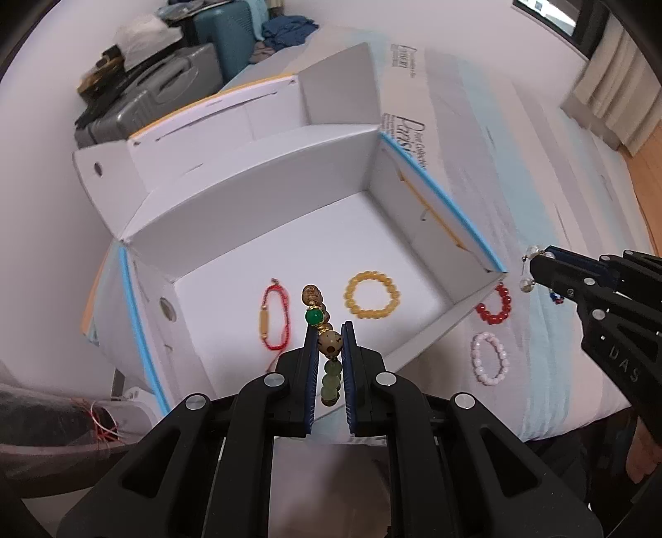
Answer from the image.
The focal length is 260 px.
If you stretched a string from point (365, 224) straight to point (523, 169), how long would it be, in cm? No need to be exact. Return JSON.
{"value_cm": 50}
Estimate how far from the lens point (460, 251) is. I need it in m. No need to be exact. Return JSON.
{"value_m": 0.26}
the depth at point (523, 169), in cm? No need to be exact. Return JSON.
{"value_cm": 47}
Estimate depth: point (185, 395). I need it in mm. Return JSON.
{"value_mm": 194}
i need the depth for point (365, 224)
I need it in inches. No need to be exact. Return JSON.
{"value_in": 14}
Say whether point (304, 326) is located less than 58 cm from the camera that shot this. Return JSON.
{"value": true}
